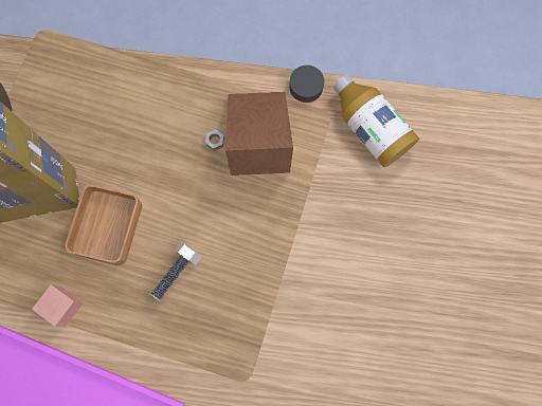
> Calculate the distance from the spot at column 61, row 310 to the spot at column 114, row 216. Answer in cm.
15.0 cm
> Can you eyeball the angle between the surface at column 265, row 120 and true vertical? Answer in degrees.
49 deg
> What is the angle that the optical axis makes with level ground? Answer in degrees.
76 deg
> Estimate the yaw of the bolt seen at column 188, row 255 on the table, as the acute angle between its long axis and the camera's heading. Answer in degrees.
35 deg
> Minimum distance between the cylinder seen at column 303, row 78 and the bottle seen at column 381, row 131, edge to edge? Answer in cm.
1.6 cm
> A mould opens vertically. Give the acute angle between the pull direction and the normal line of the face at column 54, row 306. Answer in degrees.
0 deg
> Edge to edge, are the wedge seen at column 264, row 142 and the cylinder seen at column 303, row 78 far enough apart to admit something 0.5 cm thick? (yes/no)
yes
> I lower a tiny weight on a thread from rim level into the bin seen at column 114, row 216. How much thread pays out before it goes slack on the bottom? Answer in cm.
2.7 cm
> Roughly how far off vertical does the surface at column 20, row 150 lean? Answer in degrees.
0 deg
